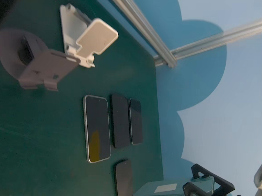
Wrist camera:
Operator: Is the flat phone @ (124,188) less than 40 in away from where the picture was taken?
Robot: yes
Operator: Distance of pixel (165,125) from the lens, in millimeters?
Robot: 737 mm
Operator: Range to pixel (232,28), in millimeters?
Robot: 605 mm
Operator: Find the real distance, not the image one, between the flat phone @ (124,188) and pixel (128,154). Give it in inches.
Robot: 3.6 in
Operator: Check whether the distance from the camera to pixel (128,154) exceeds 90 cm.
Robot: no
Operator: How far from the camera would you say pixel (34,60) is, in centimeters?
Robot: 22.8 cm
